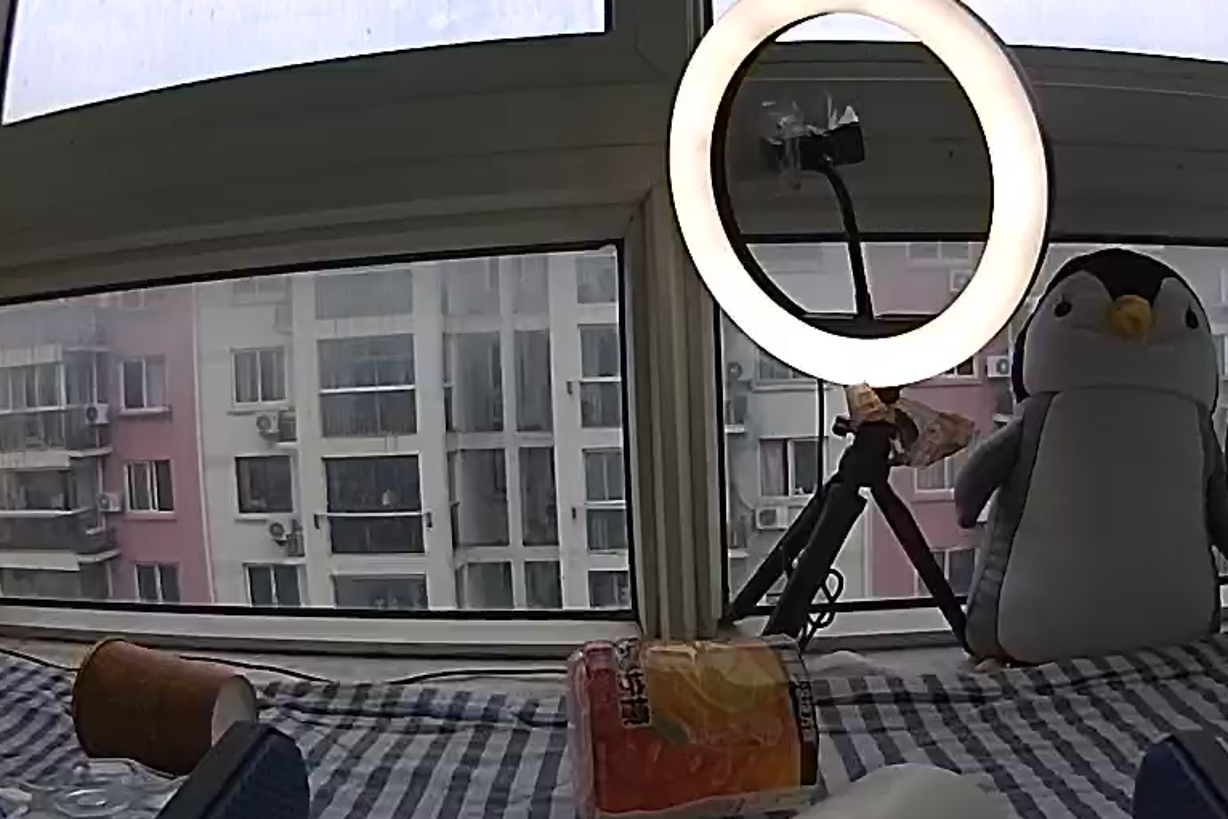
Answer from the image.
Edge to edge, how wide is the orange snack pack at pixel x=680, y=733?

approximately 99 mm

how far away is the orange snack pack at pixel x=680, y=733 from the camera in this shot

approximately 383 mm

